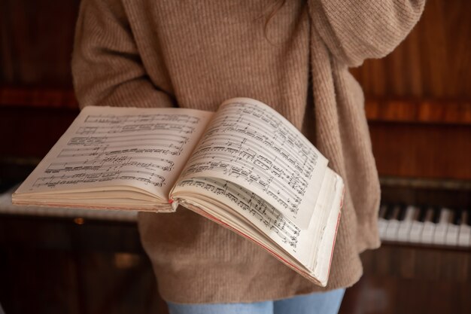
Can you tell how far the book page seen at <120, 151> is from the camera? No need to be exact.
4 feet or so.

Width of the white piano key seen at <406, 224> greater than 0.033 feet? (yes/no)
Yes.

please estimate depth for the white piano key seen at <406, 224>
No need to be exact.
Around 6 feet.

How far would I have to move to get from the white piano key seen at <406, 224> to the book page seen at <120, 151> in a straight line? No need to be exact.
Close to 3 feet.

